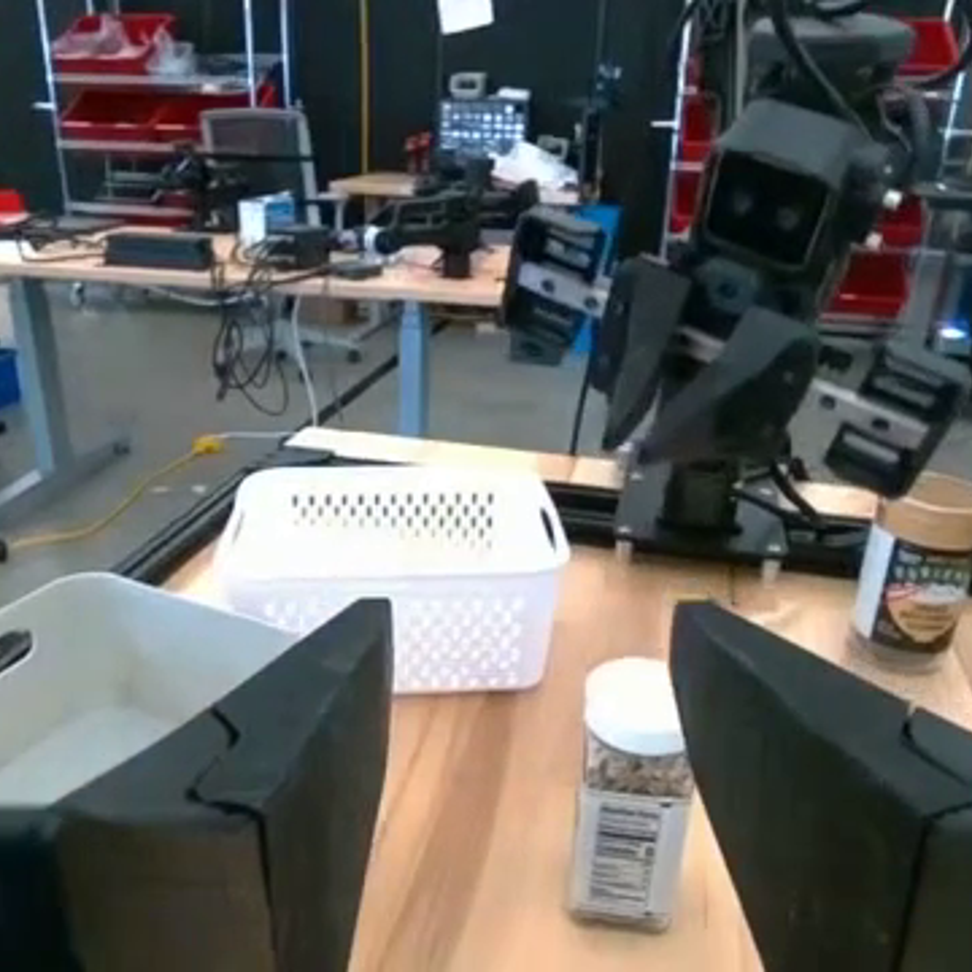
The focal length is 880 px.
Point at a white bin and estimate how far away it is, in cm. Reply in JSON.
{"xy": [136, 657], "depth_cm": 47.0}
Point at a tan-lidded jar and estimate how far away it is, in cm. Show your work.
Location: (927, 527)
Edge pixels: (888, 663), (945, 477)
Size in the image = sqrt((945 - 888)^2 + (663 - 477)^2) = 195 px
Actual size: about 11.9 cm
Depth = focal length * actual size / size in the image = 880 * 11.9 / 195 = 53.7 cm
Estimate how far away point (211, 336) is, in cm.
455.0
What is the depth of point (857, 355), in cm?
32.9
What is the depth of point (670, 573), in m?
0.642
